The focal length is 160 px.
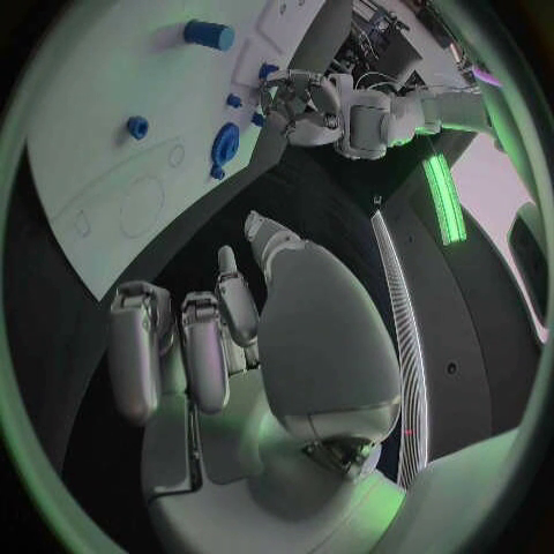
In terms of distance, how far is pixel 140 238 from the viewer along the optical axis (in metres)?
0.150

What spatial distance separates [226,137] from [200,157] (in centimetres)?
4.8

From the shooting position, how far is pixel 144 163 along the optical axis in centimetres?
10.3

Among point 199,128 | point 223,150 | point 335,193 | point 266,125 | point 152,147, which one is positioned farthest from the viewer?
point 335,193

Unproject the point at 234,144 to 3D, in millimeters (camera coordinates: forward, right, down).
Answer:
(215, -61, -173)

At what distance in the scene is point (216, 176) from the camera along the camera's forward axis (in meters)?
0.235

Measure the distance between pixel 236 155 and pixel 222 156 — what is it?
84mm

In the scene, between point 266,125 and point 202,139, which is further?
point 266,125

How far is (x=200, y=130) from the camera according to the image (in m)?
0.150

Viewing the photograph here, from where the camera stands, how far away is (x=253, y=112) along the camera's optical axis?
0.228 meters

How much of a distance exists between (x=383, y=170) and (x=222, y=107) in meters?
3.010

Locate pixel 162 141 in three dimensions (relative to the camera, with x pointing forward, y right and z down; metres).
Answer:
(0.107, -0.108, -0.107)

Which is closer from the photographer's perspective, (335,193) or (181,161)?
(181,161)

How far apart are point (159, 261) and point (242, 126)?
0.246 meters

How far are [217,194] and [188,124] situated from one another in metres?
0.199

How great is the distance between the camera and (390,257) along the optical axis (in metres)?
1.689

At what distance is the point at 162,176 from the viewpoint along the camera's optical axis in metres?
0.136

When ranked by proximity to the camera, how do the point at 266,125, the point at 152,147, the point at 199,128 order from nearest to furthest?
the point at 152,147 < the point at 199,128 < the point at 266,125

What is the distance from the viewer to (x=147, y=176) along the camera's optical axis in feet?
0.377

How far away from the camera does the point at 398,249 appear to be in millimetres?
1686

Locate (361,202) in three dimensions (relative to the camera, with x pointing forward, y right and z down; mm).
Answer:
(2315, 1540, -1034)

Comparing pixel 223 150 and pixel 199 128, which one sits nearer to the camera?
pixel 199 128

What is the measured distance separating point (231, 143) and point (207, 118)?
0.211ft
